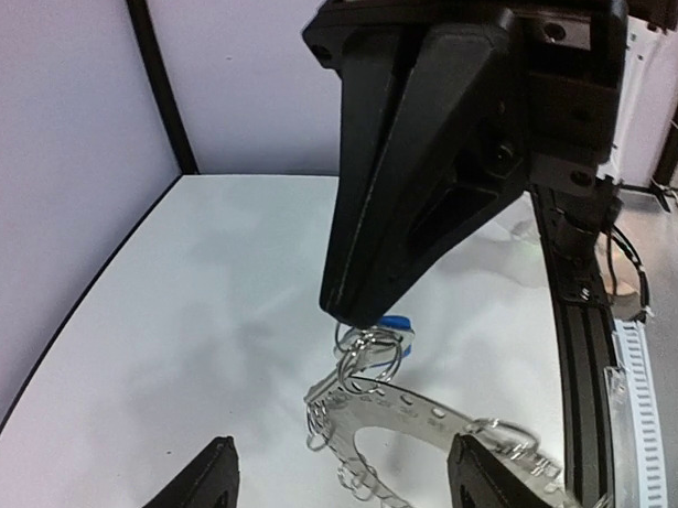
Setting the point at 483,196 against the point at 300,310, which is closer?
the point at 483,196

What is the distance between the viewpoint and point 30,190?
438mm

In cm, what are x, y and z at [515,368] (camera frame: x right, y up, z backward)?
(19.9, -12.8, -38.2)

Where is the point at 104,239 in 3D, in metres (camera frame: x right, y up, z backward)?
(-0.435, 0.027, -0.610)

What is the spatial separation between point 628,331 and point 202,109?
83.7 cm

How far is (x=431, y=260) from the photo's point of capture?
0.357 ft

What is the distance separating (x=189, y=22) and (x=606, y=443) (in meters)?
0.896

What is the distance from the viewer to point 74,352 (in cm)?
45.1

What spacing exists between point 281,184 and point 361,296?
2.079 ft

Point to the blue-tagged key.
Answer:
(396,325)

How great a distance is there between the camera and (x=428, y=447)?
0.333m

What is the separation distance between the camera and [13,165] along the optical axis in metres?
0.401

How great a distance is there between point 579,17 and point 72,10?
0.707m

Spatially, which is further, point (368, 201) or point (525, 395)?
point (525, 395)

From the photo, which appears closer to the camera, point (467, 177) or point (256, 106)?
point (467, 177)

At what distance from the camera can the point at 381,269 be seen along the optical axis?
0.287ft

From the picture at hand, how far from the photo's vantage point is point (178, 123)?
0.732 m

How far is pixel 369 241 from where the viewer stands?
86 millimetres
